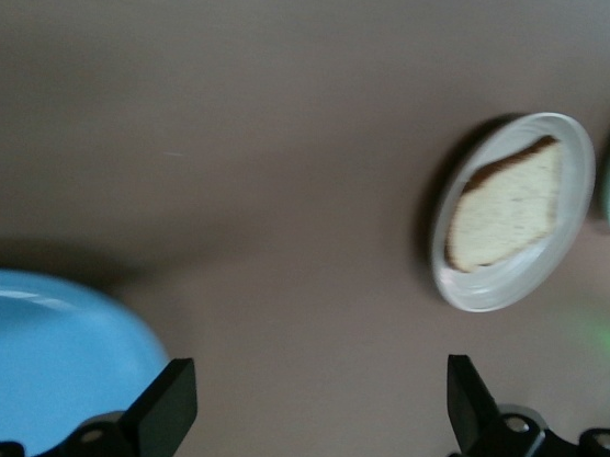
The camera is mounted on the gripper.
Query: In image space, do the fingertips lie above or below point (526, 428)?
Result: above
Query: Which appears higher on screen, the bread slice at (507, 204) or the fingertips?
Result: the bread slice at (507, 204)
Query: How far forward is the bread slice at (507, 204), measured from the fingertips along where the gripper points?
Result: 24.6 cm
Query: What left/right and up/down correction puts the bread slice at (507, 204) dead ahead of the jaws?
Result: 15.9 cm right, 4.1 cm up
